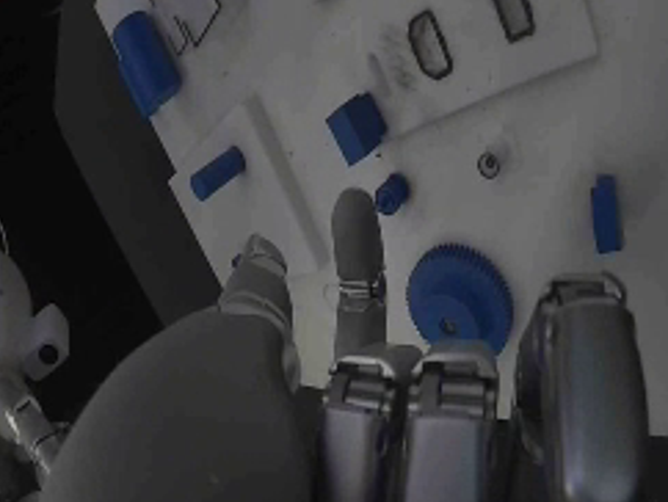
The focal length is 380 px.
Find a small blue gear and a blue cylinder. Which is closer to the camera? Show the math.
Small blue gear: pixel (462, 293), depth ≈ 18.4 cm
Blue cylinder: pixel (147, 70), depth ≈ 25.4 cm
Comparison: 18.4 < 25.4
Closer to the camera: small blue gear
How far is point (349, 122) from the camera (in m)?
0.158
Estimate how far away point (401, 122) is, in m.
0.168
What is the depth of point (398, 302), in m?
0.241
